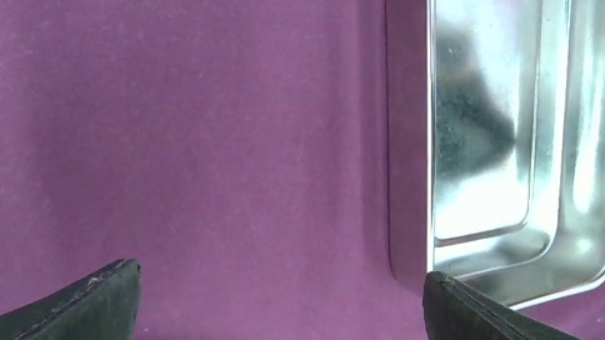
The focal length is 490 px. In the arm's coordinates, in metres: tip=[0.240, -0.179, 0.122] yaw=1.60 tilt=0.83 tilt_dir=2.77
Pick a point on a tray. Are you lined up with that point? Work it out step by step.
Tray: at (525, 101)
Spot straight below the gripper: (198, 228)
Gap right in the picture ~ 0.217 m
Gap up in the picture ~ 0.077 m
Picture right, in the arm's axes = (cos(yaw), sin(yaw)) = (cos(1.60), sin(1.60)) = (-0.029, 1.000)
Picture up, in the arm's axes = (-sin(yaw), cos(yaw)) = (-1.000, -0.029)
Move = gap right * picture right + gap up * picture up = 0.217 * (-0.029, 1.000) + 0.077 * (-1.000, -0.029) = (-0.083, 0.215) m
Goal = tip + move = (0.240, -0.179) + (-0.083, 0.215) = (0.157, 0.036) m
Length of the move = sqrt((-0.083)**2 + 0.215**2) = 0.230 m
Lined up (within 0.02 m)? 0.230 >= 0.02, so no
